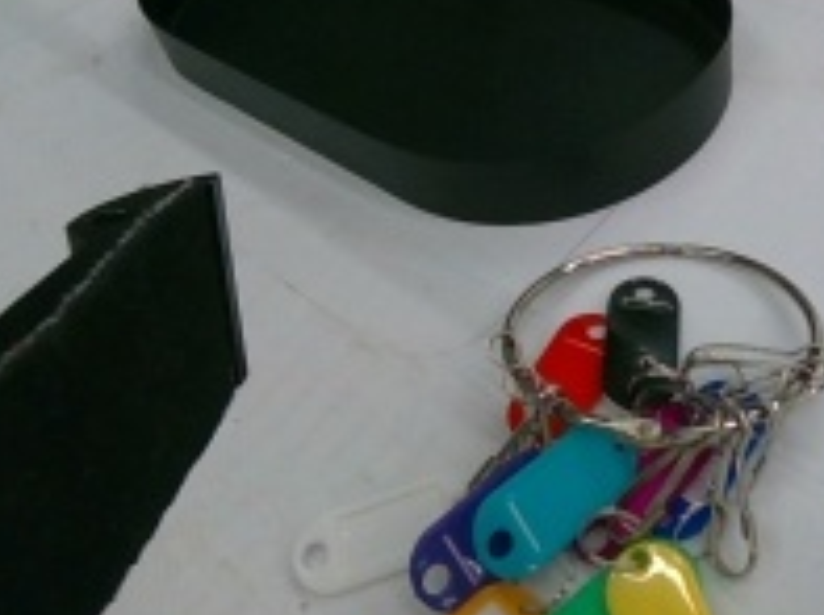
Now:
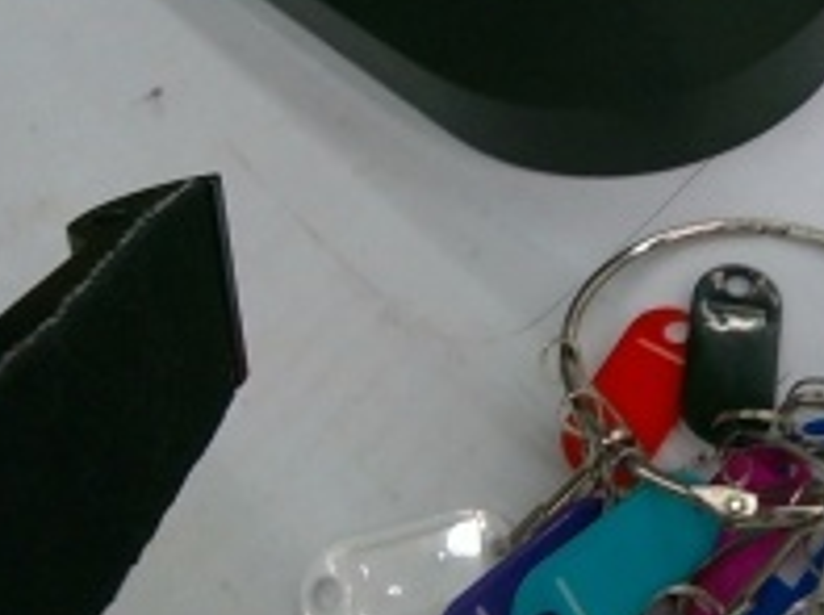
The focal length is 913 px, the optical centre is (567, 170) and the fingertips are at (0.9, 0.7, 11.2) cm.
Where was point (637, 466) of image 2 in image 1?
[567, 415]
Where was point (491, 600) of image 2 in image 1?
[455, 529]
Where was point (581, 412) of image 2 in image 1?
[521, 383]
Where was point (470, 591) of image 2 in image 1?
[437, 524]
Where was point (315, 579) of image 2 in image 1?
[305, 545]
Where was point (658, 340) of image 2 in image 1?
[583, 338]
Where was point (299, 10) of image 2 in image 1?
[271, 110]
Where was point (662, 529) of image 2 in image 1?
[590, 461]
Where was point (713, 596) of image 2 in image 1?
[634, 515]
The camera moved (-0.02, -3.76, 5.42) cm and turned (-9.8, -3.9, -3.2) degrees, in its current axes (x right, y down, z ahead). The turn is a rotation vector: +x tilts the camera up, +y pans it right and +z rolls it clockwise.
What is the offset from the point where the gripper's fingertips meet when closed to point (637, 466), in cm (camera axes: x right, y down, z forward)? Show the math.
Match in image 1: (567, 415)
Lens distortion: small
Without the rotation = (567, 415) rotated by (9.8, 3.9, 3.2) degrees = (619, 255)
Disparity in y = 255 - 466 = -211 px
Pixels from centre = 255 - 170 = 85 px
Depth = (focal length * move down - pixels from centre * move ahead) / disparity = (913 * (-3.76) - 85 * 5.42) / (-211) = (-3432.88 - 460.7) / (-211) = -3893.58 / (-211) = 18.5 cm
Right of the camera = (x - centre x) * depth / focal length = (637 - 567) * 18.5 / 913 = 1.4 cm
Down from the camera = (y - centre y) * depth / focal length = (466 - 170) * 18.5 / 913 = 6.0 cm
From the fingertips = (right, down, depth) - fingertips = (1.4, 6.0, 18.5) - (0.9, 0.7, 11.2) = (0.5, 5.3, 7.3) cm
Between the fingers? no
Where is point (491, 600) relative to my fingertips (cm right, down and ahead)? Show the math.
Match in image 1: (455, 529)
Lens distortion: small
Without the rotation = (455, 529) rotated by (9.8, 3.9, 3.2) degrees = (507, 352)
Disparity in y = 352 - 600 = -248 px
Pixels from centre = 352 - 170 = 182 px
Depth = (focal length * move down - pixels from centre * move ahead) / disparity = (913 * (-3.76) - 182 * 5.42) / (-248) = (-3432.88 - 986.44) / (-248) = -4419.32 / (-248) = 17.8 cm
Right of the camera = (x - centre x) * depth / focal length = (491 - 567) * 17.8 / 913 = -1.5 cm
Down from the camera = (y - centre y) * depth / focal length = (600 - 170) * 17.8 / 913 = 8.4 cm
From the fingertips = (right, down, depth) - fingertips = (-1.5, 8.4, 17.8) - (0.9, 0.7, 11.2) = (-2.4, 7.7, 6.6) cm
Between the fingers? no
